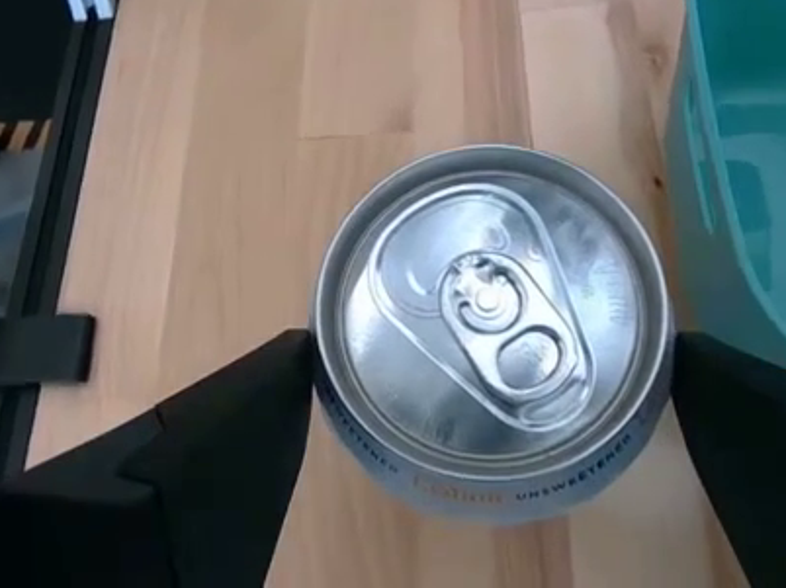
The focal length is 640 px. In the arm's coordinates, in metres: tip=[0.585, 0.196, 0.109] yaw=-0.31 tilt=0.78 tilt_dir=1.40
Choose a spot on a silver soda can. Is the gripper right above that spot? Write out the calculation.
Silver soda can: at (491, 325)
Going straight down, the gripper lands at: (494, 348)
Gap right in the picture ≈ 0.000 m
Gap up in the picture ≈ 0.001 m
Picture right, in the arm's axes = (cos(yaw), sin(yaw)) = (cos(-0.31), sin(-0.31)) = (0.952, -0.305)
Picture up, in the arm's axes = (-sin(yaw), cos(yaw)) = (0.305, 0.952)
Move = gap right × picture right + gap up × picture up = 0.000 × (0.952, -0.305) + 0.001 × (0.305, 0.952) = (0.000, 0.001) m
Goal = tip + move = (0.585, 0.196) + (0.000, 0.001) = (0.585, 0.197) m
Length of the move = √(0.000² + 0.001²) = 0.001 m
Lined up (within 0.02 m)? 0.001 < 0.02, so yes
